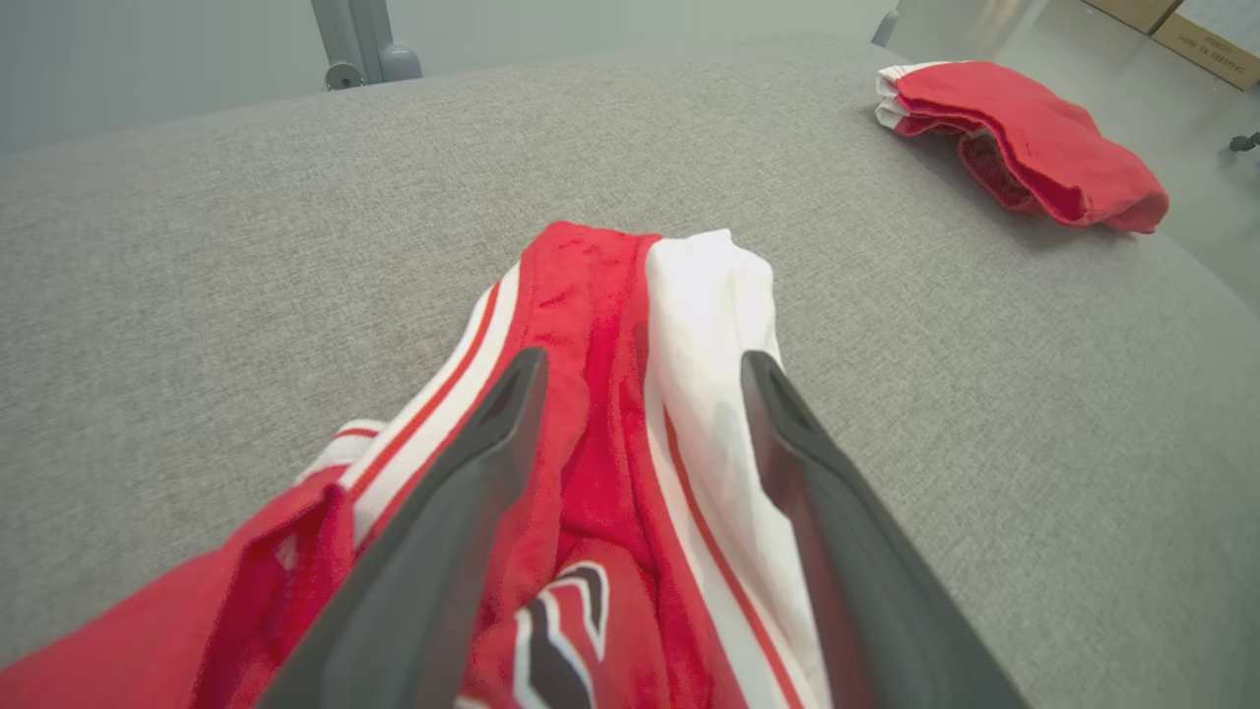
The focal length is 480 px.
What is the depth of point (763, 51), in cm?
37.1
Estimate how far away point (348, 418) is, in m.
0.139
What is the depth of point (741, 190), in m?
0.241
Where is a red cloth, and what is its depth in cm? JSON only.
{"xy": [1051, 168], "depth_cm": 25.3}
